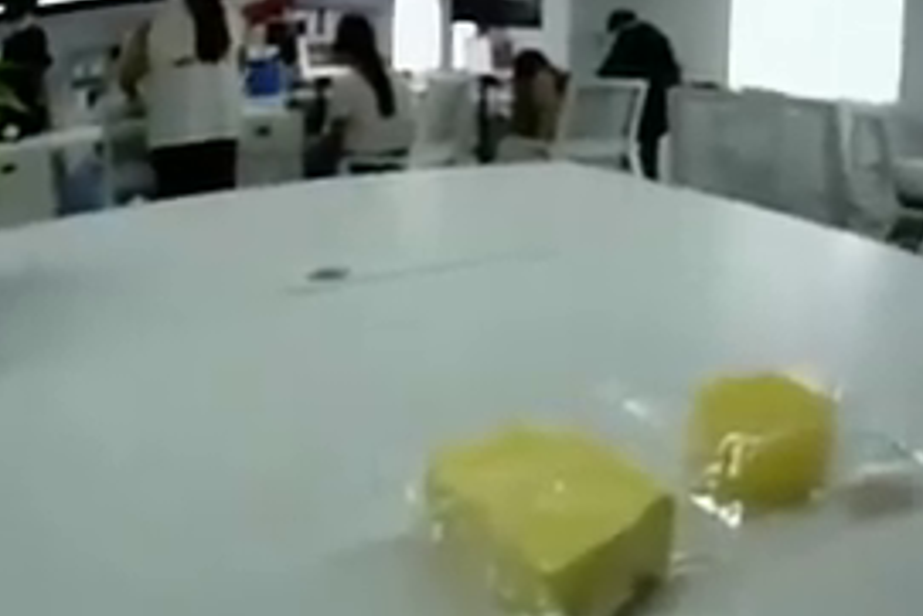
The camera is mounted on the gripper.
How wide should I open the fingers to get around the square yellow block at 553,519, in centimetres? I'd say 9.5 cm.
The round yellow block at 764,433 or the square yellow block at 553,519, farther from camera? The round yellow block is the farther one.
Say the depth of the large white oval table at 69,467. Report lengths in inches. Around 13.6 in.
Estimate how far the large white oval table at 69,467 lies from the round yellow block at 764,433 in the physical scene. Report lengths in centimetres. Roughly 37.1 cm.
